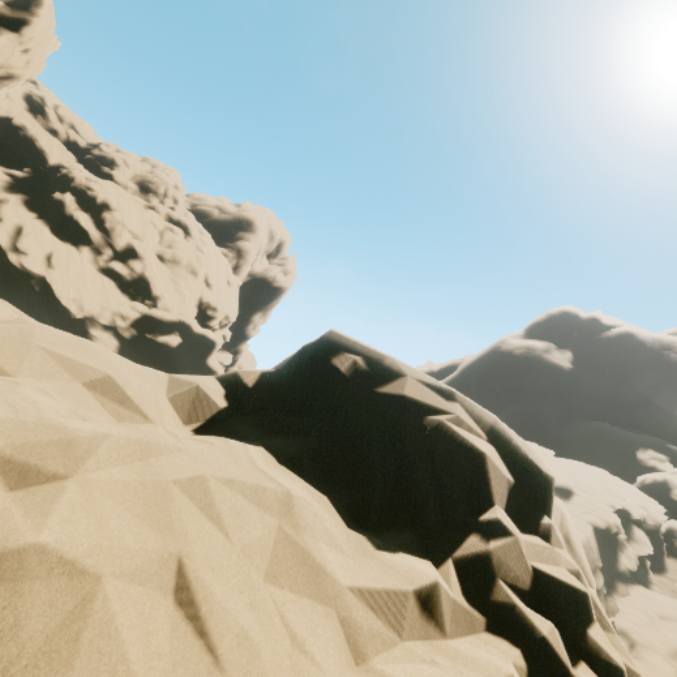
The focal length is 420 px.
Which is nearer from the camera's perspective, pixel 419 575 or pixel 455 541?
pixel 419 575

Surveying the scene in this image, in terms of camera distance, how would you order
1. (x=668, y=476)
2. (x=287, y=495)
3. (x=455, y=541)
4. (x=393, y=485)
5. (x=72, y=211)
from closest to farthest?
(x=287, y=495)
(x=455, y=541)
(x=393, y=485)
(x=72, y=211)
(x=668, y=476)

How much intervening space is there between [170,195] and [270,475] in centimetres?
5849

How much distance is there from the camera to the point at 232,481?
9.52 feet

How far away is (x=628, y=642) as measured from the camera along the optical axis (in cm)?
2443

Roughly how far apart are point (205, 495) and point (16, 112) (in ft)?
203

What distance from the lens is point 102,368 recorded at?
139 inches

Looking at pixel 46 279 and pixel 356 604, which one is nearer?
pixel 356 604

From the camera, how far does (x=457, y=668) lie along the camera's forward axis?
298cm

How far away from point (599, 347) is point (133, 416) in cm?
8541

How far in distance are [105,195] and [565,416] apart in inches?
2721

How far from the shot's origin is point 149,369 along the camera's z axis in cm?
439

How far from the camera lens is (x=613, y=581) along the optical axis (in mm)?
28690

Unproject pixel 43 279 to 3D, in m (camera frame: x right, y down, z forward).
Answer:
(-22.81, -4.64, 33.05)

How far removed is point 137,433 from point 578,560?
19.4ft

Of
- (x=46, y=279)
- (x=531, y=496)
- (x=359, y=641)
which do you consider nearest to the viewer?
(x=359, y=641)

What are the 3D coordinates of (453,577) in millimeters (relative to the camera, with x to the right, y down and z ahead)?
(1015, 2089, 3745)

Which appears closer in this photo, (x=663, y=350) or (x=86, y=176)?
(x=86, y=176)

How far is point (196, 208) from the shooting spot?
67537 millimetres

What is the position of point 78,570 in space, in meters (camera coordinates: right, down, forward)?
(-1.12, 1.00, 1.91)

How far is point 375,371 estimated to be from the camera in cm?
514

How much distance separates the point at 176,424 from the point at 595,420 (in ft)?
245

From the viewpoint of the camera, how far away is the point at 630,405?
64.3 metres
